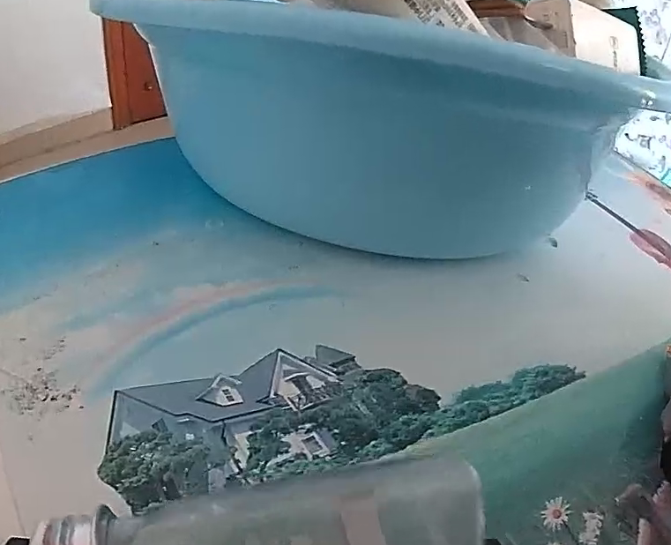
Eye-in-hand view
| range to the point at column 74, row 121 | 58.4 inches |
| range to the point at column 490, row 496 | 5.1 inches |
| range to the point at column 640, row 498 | 5.3 inches |
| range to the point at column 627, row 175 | 13.9 inches |
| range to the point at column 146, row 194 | 9.3 inches |
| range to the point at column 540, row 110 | 5.6 inches |
